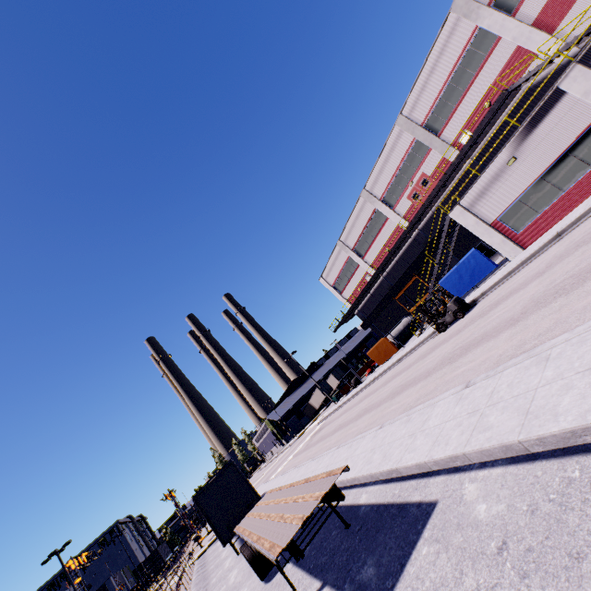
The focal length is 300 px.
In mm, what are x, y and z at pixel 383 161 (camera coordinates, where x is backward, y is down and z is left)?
(-30375, -13811, -9065)

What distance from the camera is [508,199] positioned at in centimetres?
1788

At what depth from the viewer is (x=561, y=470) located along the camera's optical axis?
412 cm

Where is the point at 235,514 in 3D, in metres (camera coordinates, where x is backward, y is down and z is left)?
(-15.40, 11.43, 3.10)

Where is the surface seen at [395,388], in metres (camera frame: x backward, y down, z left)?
(-17.80, 5.59, -6.03)

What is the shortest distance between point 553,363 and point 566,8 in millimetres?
25333

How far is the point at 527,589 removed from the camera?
10.7 feet

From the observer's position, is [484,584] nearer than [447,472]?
Yes

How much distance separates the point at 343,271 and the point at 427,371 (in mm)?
28626

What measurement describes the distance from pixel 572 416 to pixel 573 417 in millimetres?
41

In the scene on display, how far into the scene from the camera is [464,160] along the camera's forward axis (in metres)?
25.2

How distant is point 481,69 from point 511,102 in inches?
130

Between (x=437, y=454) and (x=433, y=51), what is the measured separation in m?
29.5

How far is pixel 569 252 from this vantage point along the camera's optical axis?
442 inches

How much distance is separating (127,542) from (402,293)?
279 feet

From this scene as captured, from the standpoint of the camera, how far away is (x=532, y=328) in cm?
834

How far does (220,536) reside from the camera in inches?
582

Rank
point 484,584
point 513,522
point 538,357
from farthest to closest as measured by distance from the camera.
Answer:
point 538,357
point 513,522
point 484,584

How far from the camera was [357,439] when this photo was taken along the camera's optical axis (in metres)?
13.6

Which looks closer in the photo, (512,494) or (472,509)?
(512,494)

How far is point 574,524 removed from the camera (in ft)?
11.2

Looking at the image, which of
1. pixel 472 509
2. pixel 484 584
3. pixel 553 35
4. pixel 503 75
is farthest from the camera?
pixel 503 75
